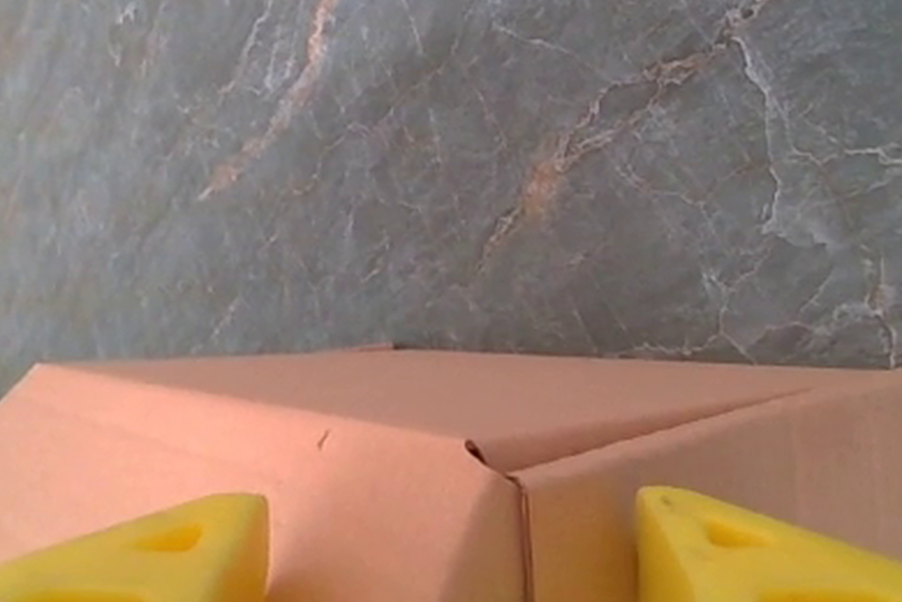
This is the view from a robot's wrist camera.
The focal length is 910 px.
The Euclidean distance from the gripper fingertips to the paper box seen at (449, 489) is 12 millimetres.
